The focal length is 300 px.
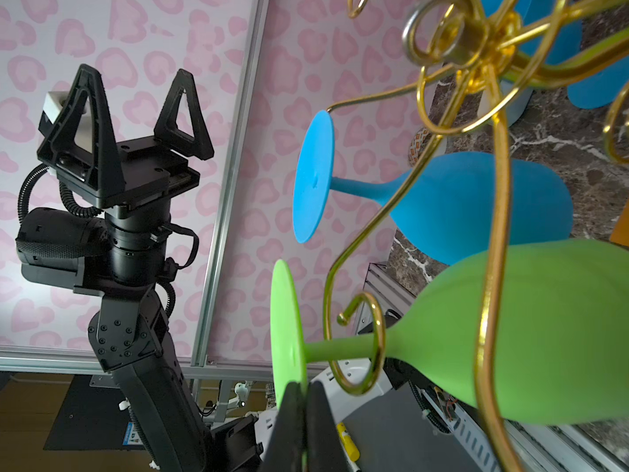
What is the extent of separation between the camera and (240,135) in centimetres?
59.2

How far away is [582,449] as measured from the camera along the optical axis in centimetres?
32.5

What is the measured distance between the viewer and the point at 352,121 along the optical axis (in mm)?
678

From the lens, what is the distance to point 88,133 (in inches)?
8.75

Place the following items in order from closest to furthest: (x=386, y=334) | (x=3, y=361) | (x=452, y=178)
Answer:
1. (x=386, y=334)
2. (x=452, y=178)
3. (x=3, y=361)

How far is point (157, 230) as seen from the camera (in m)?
0.291

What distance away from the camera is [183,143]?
304 millimetres

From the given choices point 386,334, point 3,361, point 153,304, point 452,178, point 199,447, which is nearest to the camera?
point 386,334

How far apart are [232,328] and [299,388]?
686mm

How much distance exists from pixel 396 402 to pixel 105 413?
688 millimetres

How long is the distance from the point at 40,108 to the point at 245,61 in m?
0.385

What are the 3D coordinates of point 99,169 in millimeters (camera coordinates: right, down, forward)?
(-155, -45, 205)

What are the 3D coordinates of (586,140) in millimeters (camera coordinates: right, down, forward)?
(317, -104, 358)

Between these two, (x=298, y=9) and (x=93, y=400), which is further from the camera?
(x=93, y=400)

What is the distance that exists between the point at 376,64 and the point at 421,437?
0.690m

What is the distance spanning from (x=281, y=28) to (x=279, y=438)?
2.229ft

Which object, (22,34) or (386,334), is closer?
(386,334)

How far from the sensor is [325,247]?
2.421ft

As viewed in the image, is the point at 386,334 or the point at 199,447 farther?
the point at 199,447

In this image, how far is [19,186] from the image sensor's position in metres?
0.538

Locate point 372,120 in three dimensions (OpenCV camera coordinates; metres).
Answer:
(0.134, -0.251, 0.689)

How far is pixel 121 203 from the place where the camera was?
22.8cm

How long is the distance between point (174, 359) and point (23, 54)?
1.871ft
